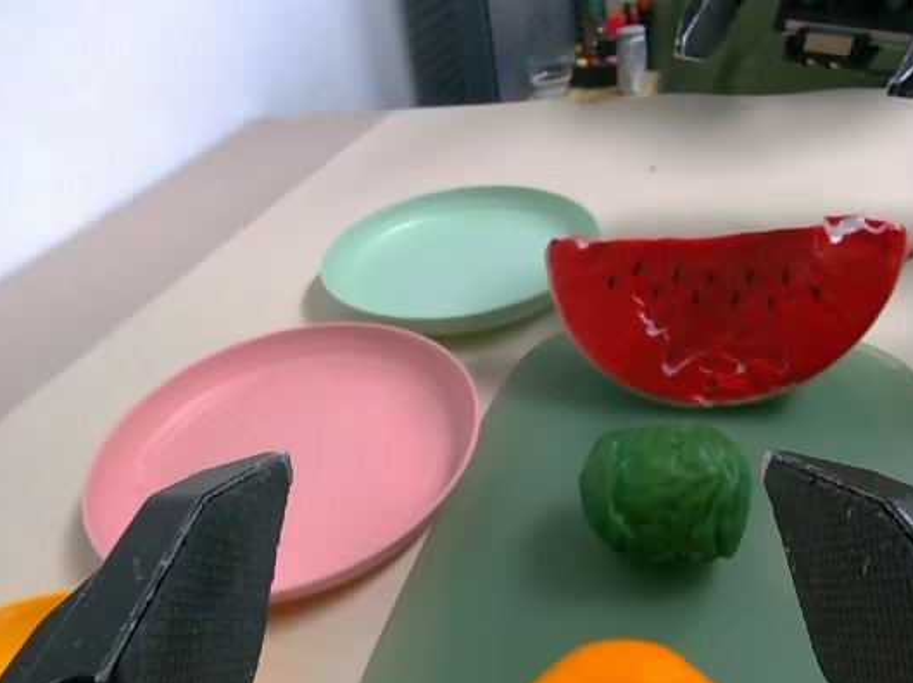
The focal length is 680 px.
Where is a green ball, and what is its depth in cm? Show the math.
Position in the image: (665, 490)
Edges: (580, 495), (749, 495)
Size in pixels = 749 - 580 = 169 px
Actual size ≈ 5.8 cm
Distance from the camera = focal length * actual size / size in pixels = 680 * 5.8 / 169 = 23.3 cm
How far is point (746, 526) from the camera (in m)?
0.239
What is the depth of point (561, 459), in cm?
30.5
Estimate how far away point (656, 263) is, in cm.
30.8
